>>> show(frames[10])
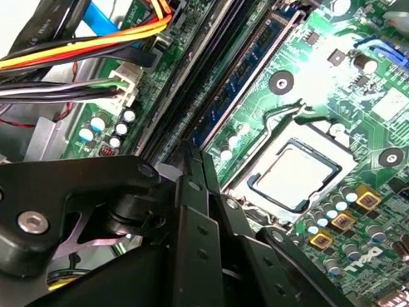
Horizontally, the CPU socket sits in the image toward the right.
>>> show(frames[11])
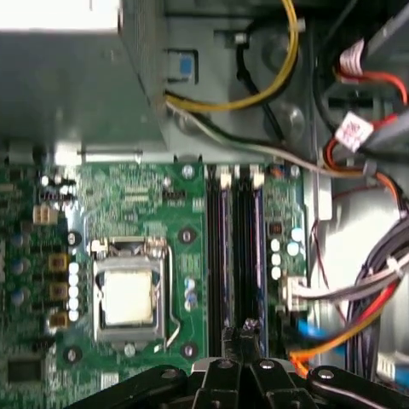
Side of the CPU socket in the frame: left.
